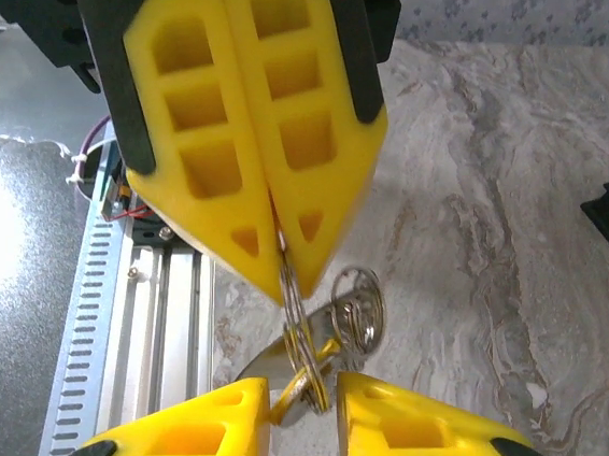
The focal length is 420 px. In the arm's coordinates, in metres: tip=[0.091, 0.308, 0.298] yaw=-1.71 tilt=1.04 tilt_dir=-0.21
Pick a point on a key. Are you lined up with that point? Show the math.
Key: pixel (305, 387)
Going straight down, the gripper lands at: (304, 395)
Error right in the picture ≈ 0.001 m
Error up in the picture ≈ 0.002 m
Picture right, in the arm's axes = (cos(yaw), sin(yaw)) = (cos(-1.71), sin(-1.71)) = (-0.139, -0.990)
Picture up, in the arm's axes = (-sin(yaw), cos(yaw)) = (0.990, -0.139)
Move = error right × picture right + error up × picture up = 0.001 × (-0.139, -0.990) + 0.002 × (0.990, -0.139) = (0.002, -0.001) m
New position = tip + move = (0.091, 0.308) + (0.002, -0.001) = (0.093, 0.307) m
Distance to move = √(0.002² + (-0.001)²) = 0.002 m
Lined up (within 0.02 m)? 0.002 < 0.02, so yes
